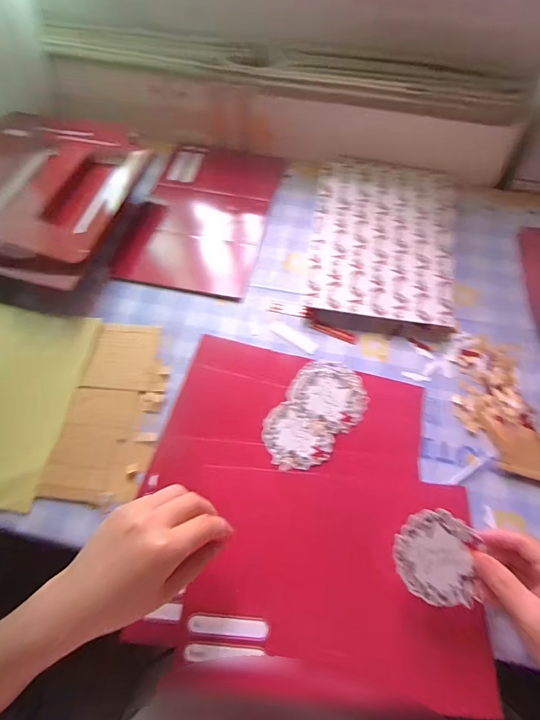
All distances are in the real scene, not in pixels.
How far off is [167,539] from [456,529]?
0.234 metres

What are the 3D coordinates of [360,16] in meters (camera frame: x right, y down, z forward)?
(0.125, -0.477, 0.535)

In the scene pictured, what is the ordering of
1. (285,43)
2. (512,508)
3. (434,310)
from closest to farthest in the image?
(512,508) → (434,310) → (285,43)

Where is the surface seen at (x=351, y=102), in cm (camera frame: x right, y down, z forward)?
(11.8, -37.4, 56.1)

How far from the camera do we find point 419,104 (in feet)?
1.807

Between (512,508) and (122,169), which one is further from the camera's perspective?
(122,169)

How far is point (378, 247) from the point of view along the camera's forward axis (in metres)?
0.498

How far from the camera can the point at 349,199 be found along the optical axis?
540 millimetres

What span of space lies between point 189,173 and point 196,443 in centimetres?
41.3

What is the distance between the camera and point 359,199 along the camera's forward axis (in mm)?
539

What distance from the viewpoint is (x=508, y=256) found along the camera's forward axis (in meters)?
0.515

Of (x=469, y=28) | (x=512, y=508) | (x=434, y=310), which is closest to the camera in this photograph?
(x=512, y=508)

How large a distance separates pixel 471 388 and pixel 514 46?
0.445 metres

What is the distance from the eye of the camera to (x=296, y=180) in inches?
22.41

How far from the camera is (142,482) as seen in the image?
0.377 meters

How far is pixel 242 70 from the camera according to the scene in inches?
21.16

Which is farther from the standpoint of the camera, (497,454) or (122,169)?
(122,169)

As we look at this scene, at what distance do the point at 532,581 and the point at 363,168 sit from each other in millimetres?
529

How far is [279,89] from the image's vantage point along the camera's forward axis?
0.548 m

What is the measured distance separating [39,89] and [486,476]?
2.609 feet

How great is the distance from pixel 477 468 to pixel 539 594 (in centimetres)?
11.8

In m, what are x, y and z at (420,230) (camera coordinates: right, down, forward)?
(0.201, -0.173, 0.516)
